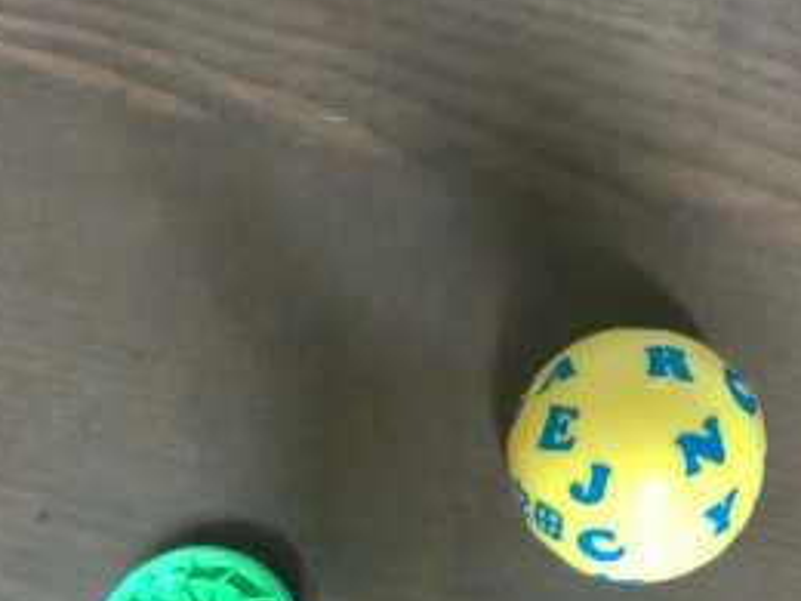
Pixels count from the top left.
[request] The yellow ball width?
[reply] Around 6 centimeters
